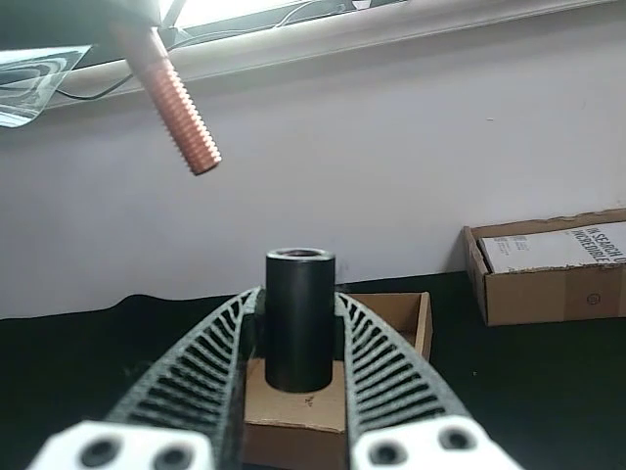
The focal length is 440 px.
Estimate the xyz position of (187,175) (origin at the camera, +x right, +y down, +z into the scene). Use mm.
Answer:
(-138, -61, 499)

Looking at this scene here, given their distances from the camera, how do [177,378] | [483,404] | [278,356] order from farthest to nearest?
[483,404], [278,356], [177,378]

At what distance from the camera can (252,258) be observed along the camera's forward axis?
526 millimetres

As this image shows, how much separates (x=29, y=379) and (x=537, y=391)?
0.471m

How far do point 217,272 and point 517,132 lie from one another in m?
0.363

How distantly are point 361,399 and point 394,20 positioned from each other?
0.372 m

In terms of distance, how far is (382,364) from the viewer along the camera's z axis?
0.101 metres

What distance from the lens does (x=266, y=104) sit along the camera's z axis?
454mm

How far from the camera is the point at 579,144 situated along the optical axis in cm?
43.1

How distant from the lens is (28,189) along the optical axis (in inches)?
20.98

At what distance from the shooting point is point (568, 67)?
0.406 metres

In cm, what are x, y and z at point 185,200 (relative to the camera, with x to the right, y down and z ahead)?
(-14.4, -3.4, 51.0)

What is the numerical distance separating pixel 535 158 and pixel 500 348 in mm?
203

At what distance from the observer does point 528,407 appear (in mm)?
288

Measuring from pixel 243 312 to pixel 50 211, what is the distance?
1.694ft

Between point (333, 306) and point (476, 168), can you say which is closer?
point (333, 306)

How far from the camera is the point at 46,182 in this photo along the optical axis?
20.71 inches

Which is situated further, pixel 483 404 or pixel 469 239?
pixel 469 239

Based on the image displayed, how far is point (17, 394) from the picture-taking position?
43.7cm

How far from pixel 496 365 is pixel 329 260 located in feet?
0.847

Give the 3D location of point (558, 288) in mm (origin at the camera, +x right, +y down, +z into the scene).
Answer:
(201, 47, 361)

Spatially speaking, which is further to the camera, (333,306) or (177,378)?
(333,306)

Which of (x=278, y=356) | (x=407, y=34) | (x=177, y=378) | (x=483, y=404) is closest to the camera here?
(x=177, y=378)
